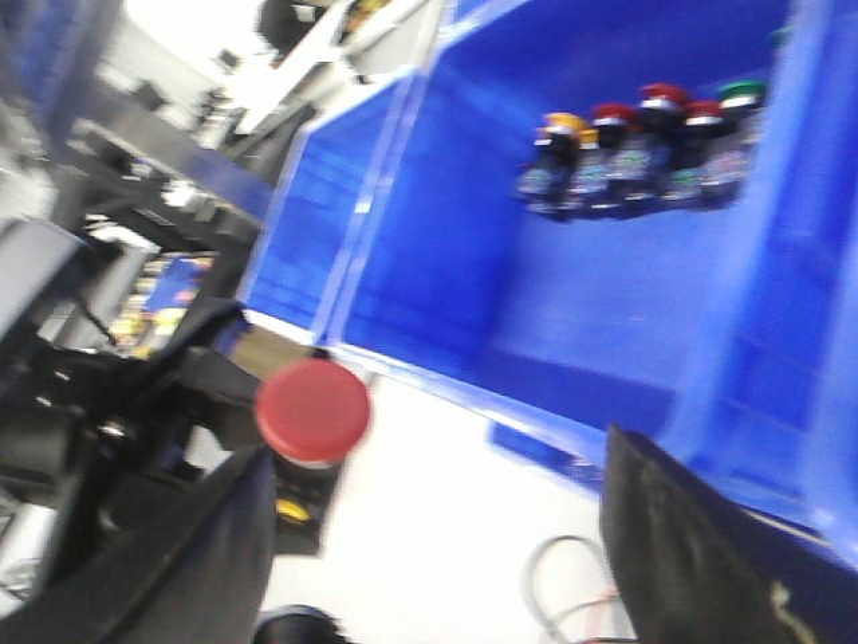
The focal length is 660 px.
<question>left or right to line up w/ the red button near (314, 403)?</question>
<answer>I'd say left.</answer>
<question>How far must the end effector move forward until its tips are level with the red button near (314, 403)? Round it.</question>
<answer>Looks like 10 cm.</answer>
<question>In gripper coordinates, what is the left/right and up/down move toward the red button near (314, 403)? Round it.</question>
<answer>It's 4 cm left and 4 cm down.</answer>
